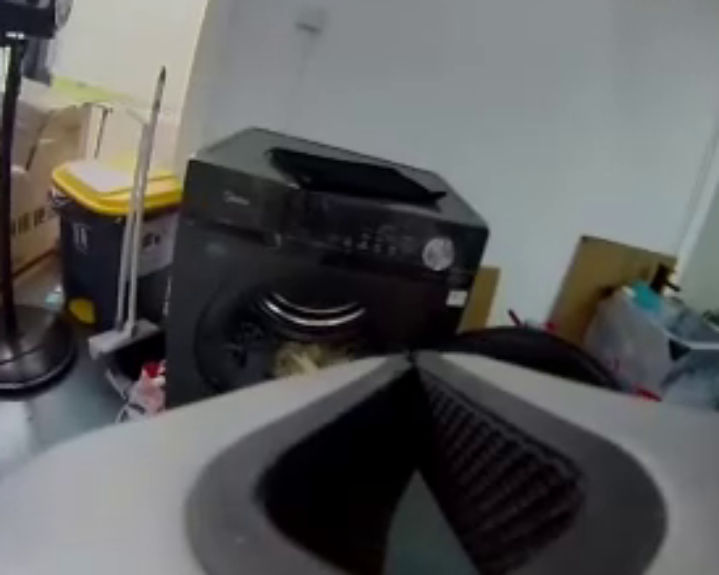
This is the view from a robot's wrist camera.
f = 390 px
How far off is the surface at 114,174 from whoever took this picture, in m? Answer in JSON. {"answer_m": 1.16}
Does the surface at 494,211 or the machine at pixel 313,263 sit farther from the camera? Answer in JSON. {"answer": "surface at 494,211"}
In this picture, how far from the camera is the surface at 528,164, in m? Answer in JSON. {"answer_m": 1.41}
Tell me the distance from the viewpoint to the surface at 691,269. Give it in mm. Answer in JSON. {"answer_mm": 1811}
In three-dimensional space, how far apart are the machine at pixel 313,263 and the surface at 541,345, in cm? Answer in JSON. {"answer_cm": 45}
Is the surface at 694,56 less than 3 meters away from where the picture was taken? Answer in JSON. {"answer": true}
